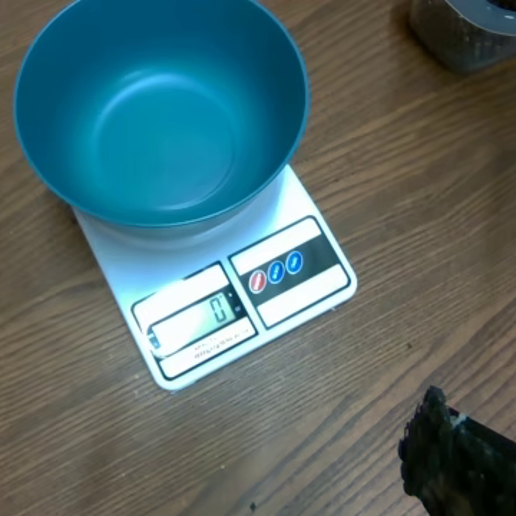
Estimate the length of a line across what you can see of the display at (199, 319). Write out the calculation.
Real size ≈ 5.3 cm
Opposite edges: (158, 340), (230, 305)
Size in the image = √((230 − 158)² + (340 − 305)²) = 80 px
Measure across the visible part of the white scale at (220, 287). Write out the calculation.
Real size ≈ 15.1 cm
Opposite edges: (120, 304), (316, 206)
Size in the image = √((316 − 120)² + (304 − 206)²) = 219 px
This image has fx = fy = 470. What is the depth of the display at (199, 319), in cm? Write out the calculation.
Distance from the camera = focal length × real size / size in the image = 470 × 5.3 / 80 = 31.1 cm
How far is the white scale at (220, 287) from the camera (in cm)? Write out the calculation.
Distance from the camera = focal length × real size / size in the image = 470 × 15.1 / 219 = 32.4 cm
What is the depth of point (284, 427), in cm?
30.4
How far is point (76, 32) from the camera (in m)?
0.29
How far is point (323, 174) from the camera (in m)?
0.36
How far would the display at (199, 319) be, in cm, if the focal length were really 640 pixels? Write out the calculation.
Distance from the camera = focal length × real size / size in the image = 640 × 5.3 / 80 = 42.4 cm
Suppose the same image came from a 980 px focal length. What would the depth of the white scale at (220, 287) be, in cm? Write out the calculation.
Distance from the camera = focal length × real size / size in the image = 980 × 15.1 / 219 = 67.6 cm
